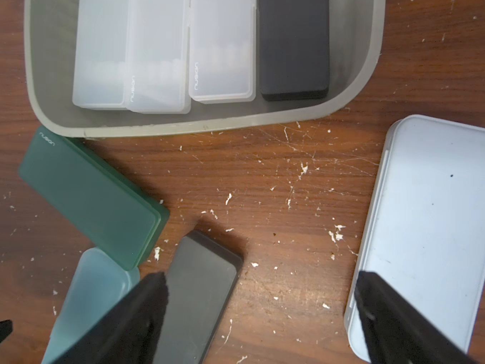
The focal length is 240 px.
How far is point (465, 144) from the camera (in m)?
0.200
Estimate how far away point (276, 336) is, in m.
0.249
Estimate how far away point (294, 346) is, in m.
0.244
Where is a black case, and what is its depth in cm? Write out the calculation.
Pixel: (293, 71)
Opposite edges: (257, 17), (328, 17)
Size in the image = 328 - 257 = 71 px
Real size ≈ 6.7 cm
Distance from the camera = focal length · real size / size in the image = 240 · 6.7 / 71 = 22.6 cm
